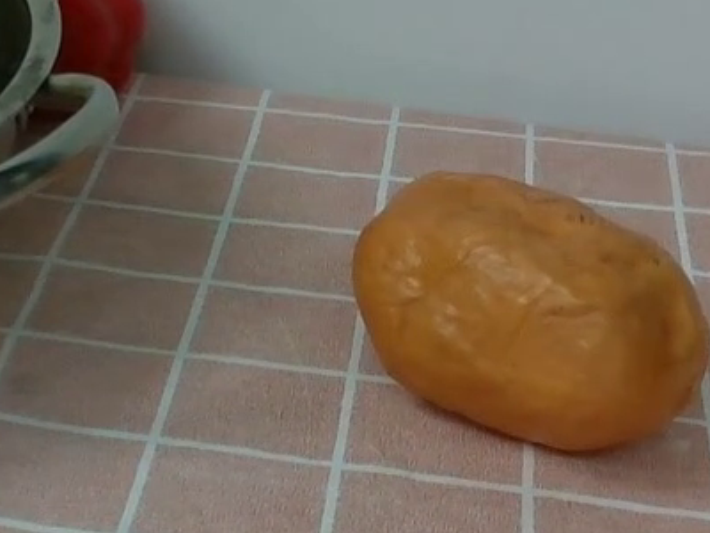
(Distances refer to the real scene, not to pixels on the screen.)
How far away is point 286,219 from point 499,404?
0.139 meters

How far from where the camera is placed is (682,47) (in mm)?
582

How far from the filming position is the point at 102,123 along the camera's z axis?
0.418 metres

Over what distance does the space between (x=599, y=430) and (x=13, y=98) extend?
17.7 centimetres

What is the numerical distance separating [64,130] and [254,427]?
0.309 feet

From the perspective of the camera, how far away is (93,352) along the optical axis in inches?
17.94

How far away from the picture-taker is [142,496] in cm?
40.1

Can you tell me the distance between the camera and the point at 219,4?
0.598 meters

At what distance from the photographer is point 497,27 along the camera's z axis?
588 millimetres

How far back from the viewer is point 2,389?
1.433 ft

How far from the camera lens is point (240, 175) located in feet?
1.810

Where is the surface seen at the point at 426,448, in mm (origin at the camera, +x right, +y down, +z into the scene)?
(19, 48, 428)

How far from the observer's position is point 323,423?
43.4cm

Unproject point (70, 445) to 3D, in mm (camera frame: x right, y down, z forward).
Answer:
(-75, 47, 418)

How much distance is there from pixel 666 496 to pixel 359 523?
79 mm

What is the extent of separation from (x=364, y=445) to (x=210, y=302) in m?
0.080

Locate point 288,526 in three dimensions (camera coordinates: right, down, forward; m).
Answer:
(-0.016, 0.064, 0.396)

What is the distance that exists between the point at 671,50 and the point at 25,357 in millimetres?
264
